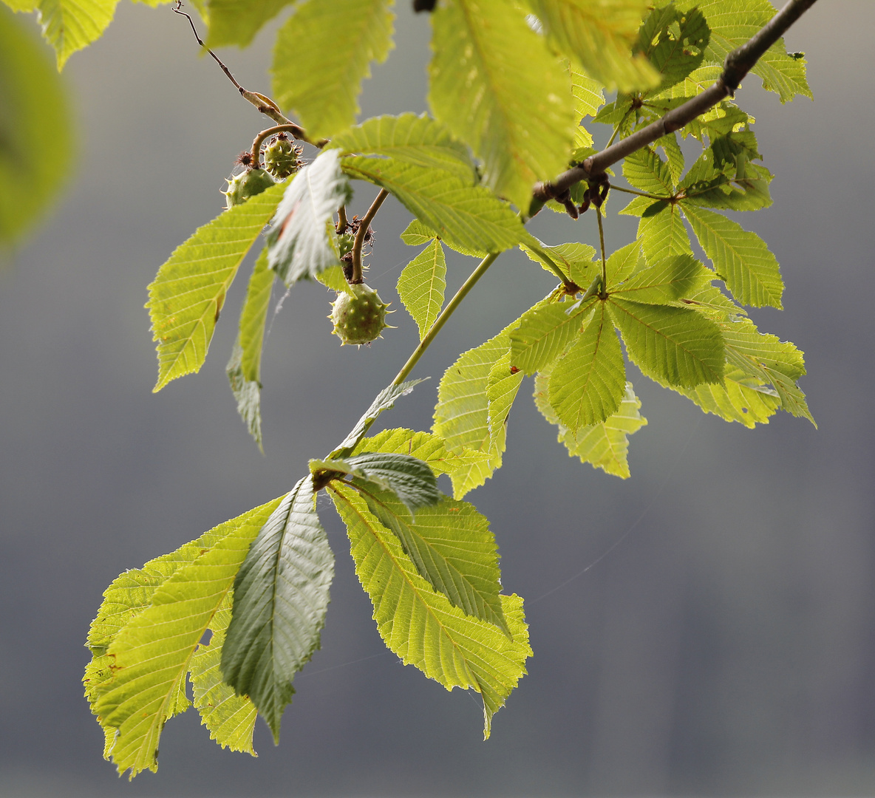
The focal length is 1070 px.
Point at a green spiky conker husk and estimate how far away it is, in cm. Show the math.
Position in the image: (359, 315)
Edge pixels: (348, 343), (369, 287)
Size in pixels = sqrt((369 - 348)^2 + (343 - 287)^2) = 60 px
Actual size ≈ 4.0 cm
Distance from the camera = focal length * actual size / size in pixels = 1070 * 4.0 / 60 = 71.3 cm
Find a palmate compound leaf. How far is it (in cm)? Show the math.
Position in the image: (168, 643)
Edge pixels: (113, 759), (273, 502)
Size in pixels = sqrt((273 - 113)^2 + (759 - 502)^2) = 303 px
Actual size ≈ 16.4 cm
Distance from the camera = focal length * actual size / size in pixels = 1070 * 16.4 / 303 = 57.9 cm
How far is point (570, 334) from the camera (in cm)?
64.5
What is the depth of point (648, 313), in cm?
64.6
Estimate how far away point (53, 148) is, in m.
0.267
